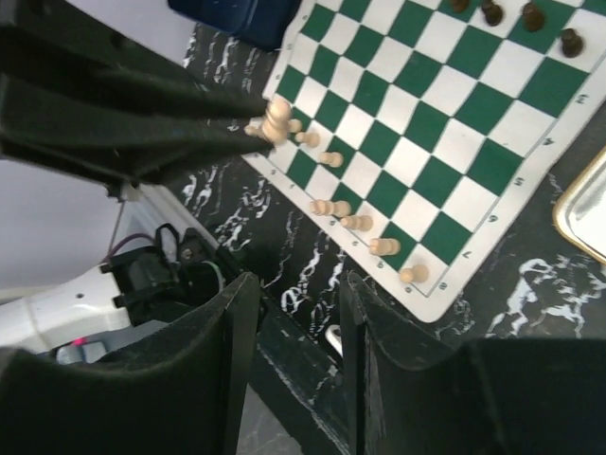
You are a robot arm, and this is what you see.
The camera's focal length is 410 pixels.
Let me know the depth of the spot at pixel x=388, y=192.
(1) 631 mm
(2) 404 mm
2
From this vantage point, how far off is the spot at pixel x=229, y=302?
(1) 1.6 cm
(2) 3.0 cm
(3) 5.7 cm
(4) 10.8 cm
4
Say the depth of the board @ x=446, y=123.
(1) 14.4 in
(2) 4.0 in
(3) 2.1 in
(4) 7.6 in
1
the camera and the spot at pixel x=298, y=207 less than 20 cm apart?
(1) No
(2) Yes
1
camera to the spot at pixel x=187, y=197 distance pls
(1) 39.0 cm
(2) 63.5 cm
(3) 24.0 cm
2
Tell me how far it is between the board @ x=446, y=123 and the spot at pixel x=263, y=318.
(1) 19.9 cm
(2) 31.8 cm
2
